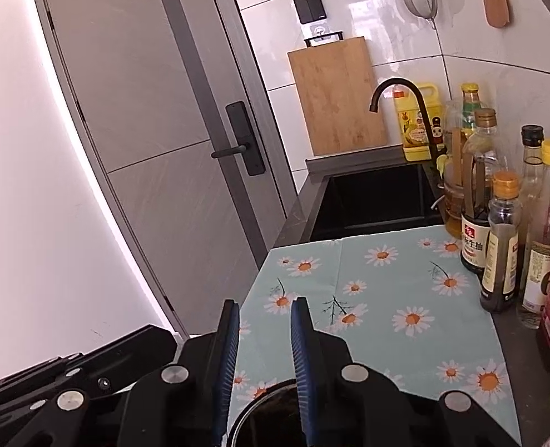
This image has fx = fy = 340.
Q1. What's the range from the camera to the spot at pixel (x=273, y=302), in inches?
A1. 24.1 inches

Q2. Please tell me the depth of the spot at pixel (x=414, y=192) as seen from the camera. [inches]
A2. 41.6 inches

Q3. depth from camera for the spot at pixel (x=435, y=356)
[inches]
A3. 15.5 inches

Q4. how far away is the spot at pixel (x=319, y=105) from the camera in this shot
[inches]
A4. 42.2 inches

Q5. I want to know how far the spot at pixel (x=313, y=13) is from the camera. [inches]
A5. 36.8 inches

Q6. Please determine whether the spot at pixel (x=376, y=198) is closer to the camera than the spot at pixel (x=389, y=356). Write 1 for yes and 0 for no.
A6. 0

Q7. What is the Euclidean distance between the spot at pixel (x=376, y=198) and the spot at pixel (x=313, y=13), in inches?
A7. 25.3 inches

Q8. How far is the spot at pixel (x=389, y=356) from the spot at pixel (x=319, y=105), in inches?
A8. 34.0 inches

